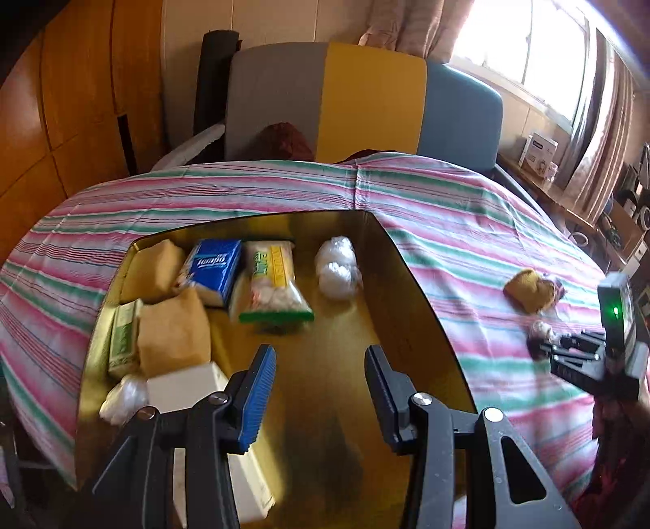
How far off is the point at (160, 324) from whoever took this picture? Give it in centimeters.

16.2 centimeters.

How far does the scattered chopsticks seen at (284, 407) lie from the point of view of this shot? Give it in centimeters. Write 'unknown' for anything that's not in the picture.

unknown

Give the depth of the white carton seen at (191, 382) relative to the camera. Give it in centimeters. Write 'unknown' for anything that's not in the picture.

12.7 centimeters.

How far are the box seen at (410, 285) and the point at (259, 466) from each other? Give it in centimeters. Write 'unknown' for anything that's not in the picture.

18.7 centimeters.

